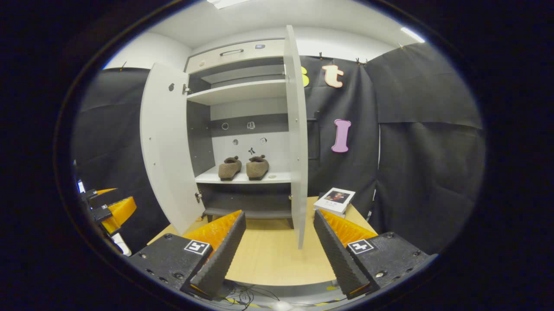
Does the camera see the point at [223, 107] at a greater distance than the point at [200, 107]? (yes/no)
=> yes
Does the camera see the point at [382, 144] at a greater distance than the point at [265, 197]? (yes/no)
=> yes
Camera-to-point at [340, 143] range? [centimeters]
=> The camera is 100.7 centimeters from the point at [340, 143].
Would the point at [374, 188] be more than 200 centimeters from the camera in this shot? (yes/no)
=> no
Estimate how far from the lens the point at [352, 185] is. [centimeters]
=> Maybe 104.8 centimeters.
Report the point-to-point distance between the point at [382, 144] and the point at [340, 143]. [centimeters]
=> 38.7 centimeters or so.
